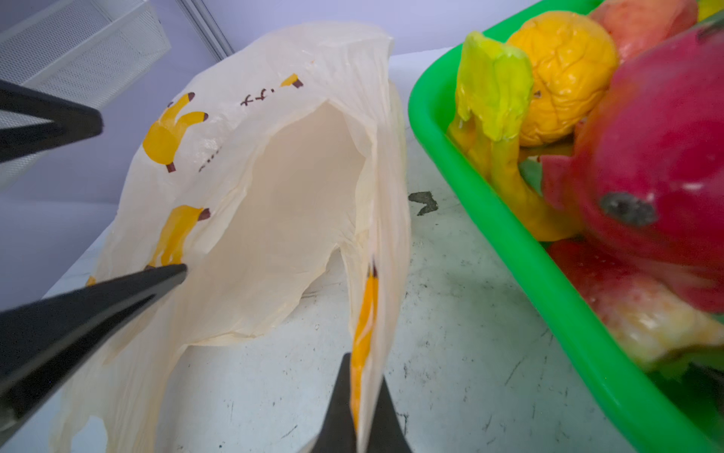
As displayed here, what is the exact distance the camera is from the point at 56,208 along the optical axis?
41.9 cm

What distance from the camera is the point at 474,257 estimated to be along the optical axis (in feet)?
0.67

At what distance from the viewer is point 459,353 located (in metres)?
0.17

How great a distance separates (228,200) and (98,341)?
0.228ft

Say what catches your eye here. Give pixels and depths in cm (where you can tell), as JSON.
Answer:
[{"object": "fake fruits", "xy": [568, 71], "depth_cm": 13.0}, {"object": "green mesh basket", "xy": [509, 242]}]

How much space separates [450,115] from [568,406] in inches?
7.23

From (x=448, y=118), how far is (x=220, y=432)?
28.3 cm

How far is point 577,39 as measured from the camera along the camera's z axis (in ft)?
0.42

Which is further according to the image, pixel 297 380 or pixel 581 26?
pixel 297 380

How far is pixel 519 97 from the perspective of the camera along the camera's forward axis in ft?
0.35

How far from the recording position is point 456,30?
14.97 inches

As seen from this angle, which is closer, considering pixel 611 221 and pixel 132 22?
pixel 611 221

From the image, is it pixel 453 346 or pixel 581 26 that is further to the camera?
pixel 453 346

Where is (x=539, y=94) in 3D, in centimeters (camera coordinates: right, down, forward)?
(10.2, -6.5, 14.1)

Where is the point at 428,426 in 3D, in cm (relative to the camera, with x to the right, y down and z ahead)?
(4.4, 12.0, 15.7)

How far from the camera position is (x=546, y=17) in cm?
13.7

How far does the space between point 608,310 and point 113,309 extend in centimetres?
20.3

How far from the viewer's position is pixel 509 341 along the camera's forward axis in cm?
16.7
